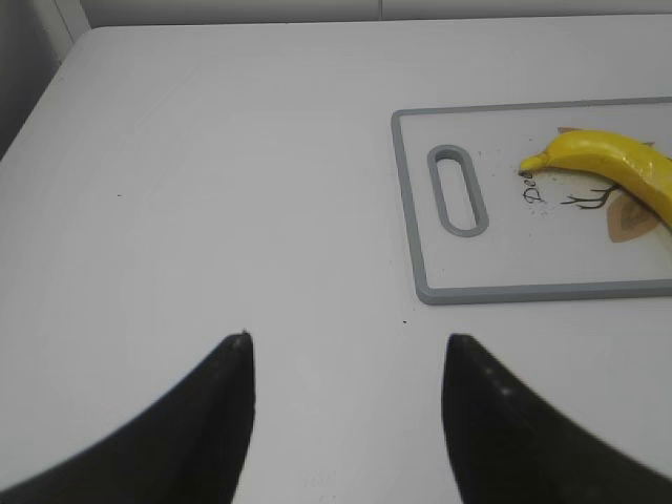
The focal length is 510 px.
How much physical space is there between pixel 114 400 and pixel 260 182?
8.64 inches

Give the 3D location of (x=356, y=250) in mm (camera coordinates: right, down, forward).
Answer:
(14, 11, 421)

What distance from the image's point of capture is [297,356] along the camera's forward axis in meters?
0.362

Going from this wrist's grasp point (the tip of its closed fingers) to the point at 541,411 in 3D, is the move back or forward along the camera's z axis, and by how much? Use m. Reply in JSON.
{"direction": "back", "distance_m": 0.034}

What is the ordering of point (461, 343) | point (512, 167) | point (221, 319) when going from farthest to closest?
point (512, 167) > point (221, 319) > point (461, 343)

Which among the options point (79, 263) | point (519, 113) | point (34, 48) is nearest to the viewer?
point (79, 263)

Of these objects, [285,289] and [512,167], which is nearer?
[285,289]

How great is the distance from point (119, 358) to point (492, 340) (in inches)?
10.40

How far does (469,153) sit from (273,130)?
7.69 inches

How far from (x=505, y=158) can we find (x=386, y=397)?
258 millimetres

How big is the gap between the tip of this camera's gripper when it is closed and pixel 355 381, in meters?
0.239

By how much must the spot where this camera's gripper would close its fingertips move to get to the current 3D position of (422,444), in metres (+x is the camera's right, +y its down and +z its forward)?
(0.050, 0.097, 0.202)

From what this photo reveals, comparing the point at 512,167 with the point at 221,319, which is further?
the point at 512,167

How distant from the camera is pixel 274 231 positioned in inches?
17.19

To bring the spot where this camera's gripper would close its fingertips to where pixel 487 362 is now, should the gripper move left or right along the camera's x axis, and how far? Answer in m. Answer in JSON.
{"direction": "right", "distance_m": 0.027}

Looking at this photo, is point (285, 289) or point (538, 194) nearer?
point (285, 289)

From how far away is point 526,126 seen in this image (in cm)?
50.8

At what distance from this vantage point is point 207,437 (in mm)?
82

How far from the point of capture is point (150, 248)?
42.9 cm

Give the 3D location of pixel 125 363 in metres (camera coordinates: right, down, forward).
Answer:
(-0.149, 0.089, 0.362)

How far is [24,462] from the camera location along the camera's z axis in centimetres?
32.1

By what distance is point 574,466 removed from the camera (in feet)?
0.229

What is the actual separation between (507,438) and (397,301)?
308 mm

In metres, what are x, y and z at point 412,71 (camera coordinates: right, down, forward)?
(0.082, -0.186, 0.582)

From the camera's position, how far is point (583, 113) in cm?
51.7

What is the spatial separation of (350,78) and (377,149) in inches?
4.91

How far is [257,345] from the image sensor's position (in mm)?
369
